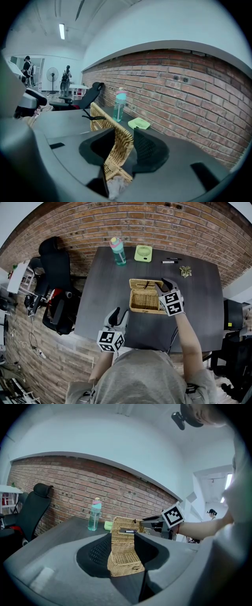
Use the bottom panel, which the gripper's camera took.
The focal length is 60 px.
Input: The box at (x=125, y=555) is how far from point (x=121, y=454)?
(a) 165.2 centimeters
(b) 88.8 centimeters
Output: b
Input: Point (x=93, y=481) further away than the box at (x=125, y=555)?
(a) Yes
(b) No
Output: a
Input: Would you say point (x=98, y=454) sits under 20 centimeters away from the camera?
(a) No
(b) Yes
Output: a
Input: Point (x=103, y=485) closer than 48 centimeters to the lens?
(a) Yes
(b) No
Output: b
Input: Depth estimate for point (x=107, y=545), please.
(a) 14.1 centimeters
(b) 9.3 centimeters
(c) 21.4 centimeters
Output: b
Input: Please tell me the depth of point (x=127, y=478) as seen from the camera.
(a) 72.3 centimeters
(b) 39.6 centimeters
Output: a
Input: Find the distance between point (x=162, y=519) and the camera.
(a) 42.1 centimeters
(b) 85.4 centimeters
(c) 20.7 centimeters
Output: c
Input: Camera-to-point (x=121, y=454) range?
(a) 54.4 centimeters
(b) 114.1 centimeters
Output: a
